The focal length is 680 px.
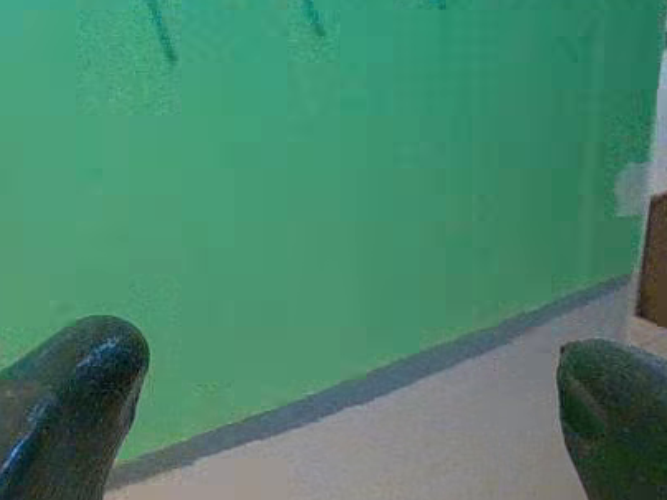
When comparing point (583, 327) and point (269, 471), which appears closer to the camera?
point (269, 471)

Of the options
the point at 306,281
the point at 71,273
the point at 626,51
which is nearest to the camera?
the point at 71,273

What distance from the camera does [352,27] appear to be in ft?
1.107

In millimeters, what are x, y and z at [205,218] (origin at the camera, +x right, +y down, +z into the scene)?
(-62, -15, 325)

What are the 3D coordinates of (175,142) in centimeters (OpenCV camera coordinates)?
(-7.2, -4.8, 30.7)

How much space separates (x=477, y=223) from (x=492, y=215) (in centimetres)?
1.3

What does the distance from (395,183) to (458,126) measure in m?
0.050

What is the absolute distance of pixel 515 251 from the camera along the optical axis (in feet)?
1.477

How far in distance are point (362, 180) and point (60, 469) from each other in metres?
0.307

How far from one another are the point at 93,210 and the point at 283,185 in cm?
9.5

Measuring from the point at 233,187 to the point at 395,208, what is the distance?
0.333 feet

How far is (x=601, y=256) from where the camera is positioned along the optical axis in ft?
1.651

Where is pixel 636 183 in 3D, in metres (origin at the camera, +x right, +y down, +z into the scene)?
(0.216, -0.046, 0.496)

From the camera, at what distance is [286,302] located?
0.364m

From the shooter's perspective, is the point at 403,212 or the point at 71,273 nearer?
the point at 71,273

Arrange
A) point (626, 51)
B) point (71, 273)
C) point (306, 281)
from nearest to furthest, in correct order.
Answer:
1. point (71, 273)
2. point (306, 281)
3. point (626, 51)

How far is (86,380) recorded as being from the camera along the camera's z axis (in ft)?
0.259

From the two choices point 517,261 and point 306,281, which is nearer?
point 306,281

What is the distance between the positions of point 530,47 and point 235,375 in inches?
9.90

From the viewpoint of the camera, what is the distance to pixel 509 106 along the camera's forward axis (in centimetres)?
40.7

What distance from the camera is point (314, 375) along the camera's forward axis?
0.393 m

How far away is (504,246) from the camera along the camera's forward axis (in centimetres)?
44.2

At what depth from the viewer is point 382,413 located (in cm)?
43.7
